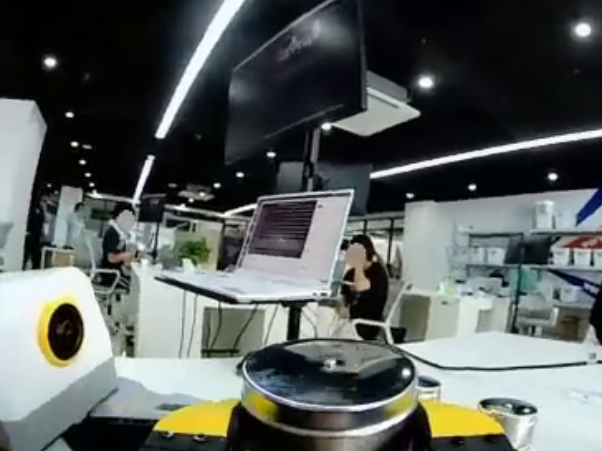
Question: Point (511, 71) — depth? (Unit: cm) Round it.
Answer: about 266 centimeters

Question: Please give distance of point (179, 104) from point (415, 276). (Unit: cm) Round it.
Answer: about 424 centimeters

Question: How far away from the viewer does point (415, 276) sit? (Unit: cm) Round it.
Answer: about 534 centimeters

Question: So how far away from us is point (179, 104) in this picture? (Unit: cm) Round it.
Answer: about 354 centimeters

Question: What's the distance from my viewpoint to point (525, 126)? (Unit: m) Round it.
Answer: about 3.47 meters

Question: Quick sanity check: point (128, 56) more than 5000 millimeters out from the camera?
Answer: no

